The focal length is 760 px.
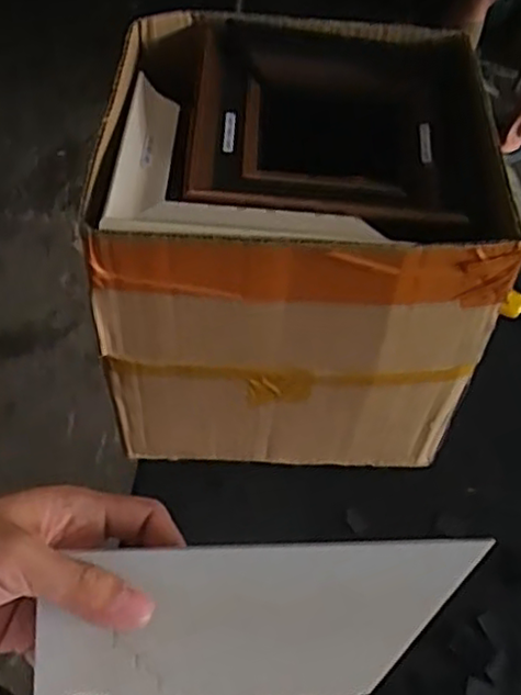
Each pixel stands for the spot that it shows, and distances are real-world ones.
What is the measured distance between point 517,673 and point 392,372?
0.864ft

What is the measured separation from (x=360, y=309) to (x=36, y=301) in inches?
50.55

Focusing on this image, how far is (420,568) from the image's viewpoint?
0.337 meters

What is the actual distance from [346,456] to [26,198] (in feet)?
4.840

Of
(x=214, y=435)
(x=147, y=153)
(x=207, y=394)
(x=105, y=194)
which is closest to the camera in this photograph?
(x=105, y=194)

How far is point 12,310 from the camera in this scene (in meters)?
1.669

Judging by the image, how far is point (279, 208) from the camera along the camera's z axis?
0.504 m

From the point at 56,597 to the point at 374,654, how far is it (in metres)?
0.136

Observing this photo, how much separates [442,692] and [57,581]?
0.401 m

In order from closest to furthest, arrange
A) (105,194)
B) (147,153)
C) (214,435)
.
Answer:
(105,194)
(147,153)
(214,435)

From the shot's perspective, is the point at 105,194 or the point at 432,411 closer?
the point at 105,194

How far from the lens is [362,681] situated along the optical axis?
1.080 ft

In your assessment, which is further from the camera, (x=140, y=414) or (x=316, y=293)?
(x=140, y=414)

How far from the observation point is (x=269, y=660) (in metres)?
0.329

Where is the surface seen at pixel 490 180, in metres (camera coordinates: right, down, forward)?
(0.163, -0.118, 0.534)

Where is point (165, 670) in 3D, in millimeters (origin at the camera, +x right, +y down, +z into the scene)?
(-41, 136, 327)

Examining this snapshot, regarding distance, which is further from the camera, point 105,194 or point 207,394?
point 207,394

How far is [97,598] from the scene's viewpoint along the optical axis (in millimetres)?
317

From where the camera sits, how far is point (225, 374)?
1.878 feet

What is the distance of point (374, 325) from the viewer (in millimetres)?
523

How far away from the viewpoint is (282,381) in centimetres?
57.5

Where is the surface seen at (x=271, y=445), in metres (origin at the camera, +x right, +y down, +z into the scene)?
(0.009, 0.085, 0.666)

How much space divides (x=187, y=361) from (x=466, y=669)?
0.323m
